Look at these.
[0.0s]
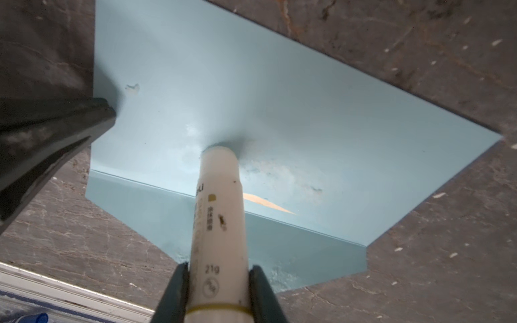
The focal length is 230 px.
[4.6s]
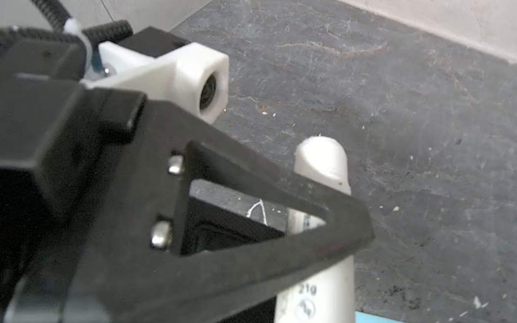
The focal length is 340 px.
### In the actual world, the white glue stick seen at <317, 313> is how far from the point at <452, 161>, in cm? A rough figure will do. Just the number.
35

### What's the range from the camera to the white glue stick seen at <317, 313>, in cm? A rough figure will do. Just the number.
9

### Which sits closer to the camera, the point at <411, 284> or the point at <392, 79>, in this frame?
point at <411, 284>

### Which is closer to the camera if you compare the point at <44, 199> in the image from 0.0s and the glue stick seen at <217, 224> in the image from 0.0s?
glue stick seen at <217, 224> in the image from 0.0s

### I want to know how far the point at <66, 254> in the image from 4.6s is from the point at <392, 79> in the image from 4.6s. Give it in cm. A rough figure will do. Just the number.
46

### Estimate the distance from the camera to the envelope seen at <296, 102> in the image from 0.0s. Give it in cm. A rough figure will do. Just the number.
12

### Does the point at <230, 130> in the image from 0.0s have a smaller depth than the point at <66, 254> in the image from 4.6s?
no

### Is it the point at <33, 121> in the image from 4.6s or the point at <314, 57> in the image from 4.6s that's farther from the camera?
point at <314, 57> in the image from 4.6s

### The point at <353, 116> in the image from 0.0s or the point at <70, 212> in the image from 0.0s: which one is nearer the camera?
point at <353, 116> in the image from 0.0s

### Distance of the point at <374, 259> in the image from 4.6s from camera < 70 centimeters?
yes

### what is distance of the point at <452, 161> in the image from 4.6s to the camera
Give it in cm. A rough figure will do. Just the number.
36

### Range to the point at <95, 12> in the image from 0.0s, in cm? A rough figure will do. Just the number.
8

